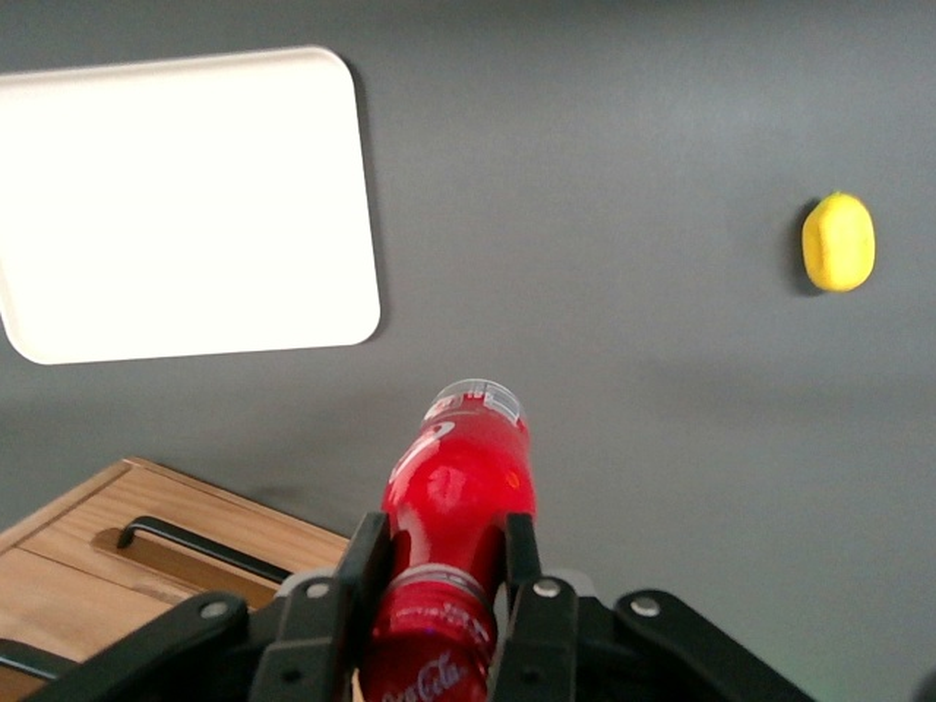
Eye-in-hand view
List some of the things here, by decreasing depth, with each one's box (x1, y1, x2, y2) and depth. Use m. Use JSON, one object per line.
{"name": "white tray", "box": [0, 47, 380, 364], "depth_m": 0.530}
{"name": "yellow lemon", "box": [803, 192, 875, 292], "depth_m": 0.484}
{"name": "wooden drawer box", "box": [0, 459, 347, 661], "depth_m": 0.425}

